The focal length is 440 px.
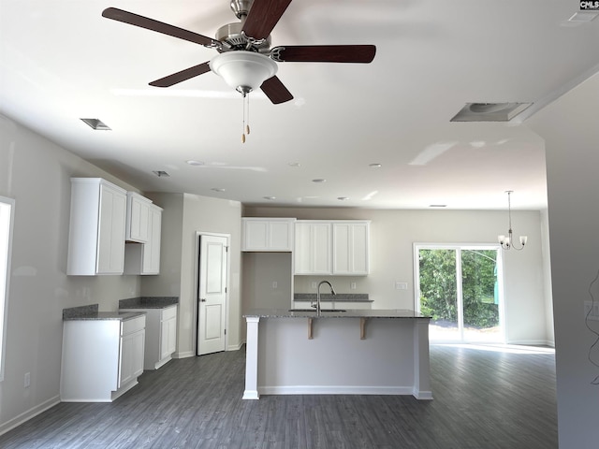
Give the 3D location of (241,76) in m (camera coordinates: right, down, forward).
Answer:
(-0.29, -0.75, 2.24)

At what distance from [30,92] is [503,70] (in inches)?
134

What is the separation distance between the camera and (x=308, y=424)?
13.7 ft

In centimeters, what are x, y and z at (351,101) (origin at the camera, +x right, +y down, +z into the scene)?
(41, -96, 345)

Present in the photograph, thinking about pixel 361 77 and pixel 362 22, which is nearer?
pixel 362 22

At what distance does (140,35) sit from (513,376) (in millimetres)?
6203

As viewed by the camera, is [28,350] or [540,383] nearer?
[28,350]

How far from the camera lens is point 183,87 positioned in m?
3.24

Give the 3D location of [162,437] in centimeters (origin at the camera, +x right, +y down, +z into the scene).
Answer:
(-119, 184, 383)

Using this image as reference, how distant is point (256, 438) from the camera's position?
381cm

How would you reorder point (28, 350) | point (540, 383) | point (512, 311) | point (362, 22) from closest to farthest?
point (362, 22) → point (28, 350) → point (540, 383) → point (512, 311)

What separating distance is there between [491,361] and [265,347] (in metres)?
4.10

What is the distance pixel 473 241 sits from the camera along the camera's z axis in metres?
9.00

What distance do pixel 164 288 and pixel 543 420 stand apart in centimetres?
561

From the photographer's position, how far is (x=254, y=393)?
4977mm

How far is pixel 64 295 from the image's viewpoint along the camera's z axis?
4816 mm

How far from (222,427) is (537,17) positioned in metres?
3.96

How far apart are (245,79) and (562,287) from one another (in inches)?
109

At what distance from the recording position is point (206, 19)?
7.95 feet

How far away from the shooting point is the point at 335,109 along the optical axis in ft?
11.9

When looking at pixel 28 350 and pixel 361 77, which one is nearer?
pixel 361 77

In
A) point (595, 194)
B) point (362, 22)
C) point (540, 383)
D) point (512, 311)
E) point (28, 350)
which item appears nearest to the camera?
point (362, 22)

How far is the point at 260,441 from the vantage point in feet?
12.3
